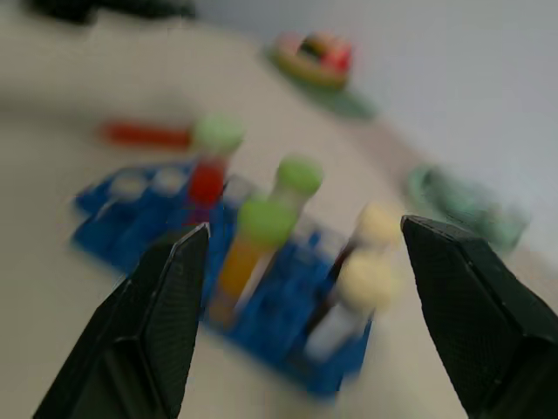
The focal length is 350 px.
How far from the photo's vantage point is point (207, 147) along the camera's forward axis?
249 mm

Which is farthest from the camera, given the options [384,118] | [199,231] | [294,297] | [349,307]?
[384,118]

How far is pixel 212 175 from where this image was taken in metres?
0.268

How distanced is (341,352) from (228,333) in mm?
79

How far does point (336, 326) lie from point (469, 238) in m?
0.143

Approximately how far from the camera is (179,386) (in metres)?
0.073

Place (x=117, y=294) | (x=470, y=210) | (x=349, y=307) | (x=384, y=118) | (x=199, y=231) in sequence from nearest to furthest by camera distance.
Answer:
(x=117, y=294) < (x=199, y=231) < (x=349, y=307) < (x=470, y=210) < (x=384, y=118)

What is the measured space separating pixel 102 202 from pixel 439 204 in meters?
0.452

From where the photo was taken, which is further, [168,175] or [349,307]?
[168,175]

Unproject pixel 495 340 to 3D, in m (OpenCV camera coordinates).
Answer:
(0.040, 0.024, 0.062)

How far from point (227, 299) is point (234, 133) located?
0.120 m

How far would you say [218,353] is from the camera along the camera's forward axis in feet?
0.817

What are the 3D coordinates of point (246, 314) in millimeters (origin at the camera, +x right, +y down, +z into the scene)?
(-20, 71, 233)

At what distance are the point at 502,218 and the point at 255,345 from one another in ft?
1.296

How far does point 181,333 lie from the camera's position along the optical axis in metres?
0.075

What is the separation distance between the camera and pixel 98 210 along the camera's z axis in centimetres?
25.3

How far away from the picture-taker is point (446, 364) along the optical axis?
0.253 feet

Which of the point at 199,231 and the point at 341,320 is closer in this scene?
the point at 199,231

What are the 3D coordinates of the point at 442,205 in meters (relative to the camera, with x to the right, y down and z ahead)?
(0.247, -0.006, 0.509)

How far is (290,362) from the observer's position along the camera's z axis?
23.7 cm

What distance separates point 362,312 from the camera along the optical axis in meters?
0.188

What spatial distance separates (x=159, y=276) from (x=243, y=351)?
0.659ft

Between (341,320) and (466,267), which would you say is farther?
(341,320)
